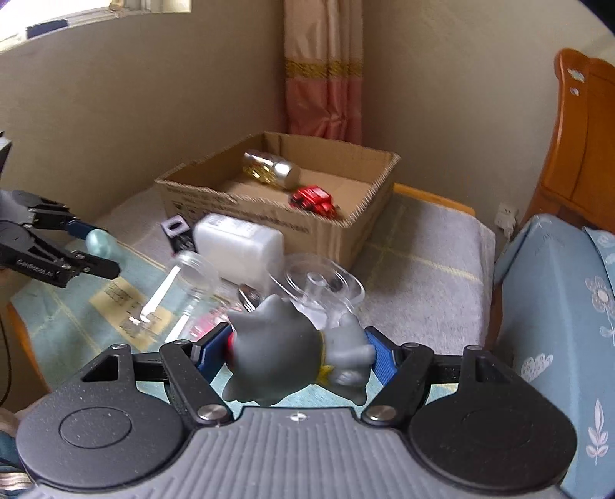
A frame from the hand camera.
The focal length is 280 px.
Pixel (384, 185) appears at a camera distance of 34 centimeters.
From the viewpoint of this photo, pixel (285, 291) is 27 centimeters away.
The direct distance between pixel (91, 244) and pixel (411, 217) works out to 41 centimeters.
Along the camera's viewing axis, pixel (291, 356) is 11 centimeters out.
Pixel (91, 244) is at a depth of 22 centimeters.
